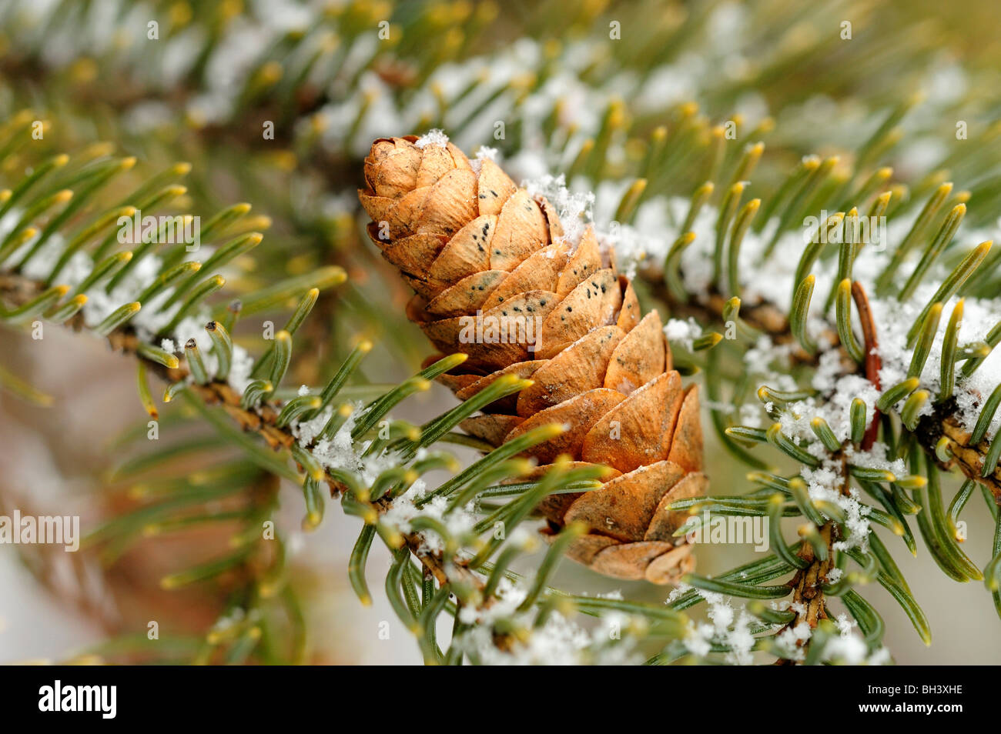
**will need to grip the pine cone @ [554, 346], how wide is it
[1] 3cm
[2] 2cm**
[2]

**Actual length of the pine cone @ [554, 346], please.
[1] 9cm
[2] 4cm
[3] 2cm**
[2]

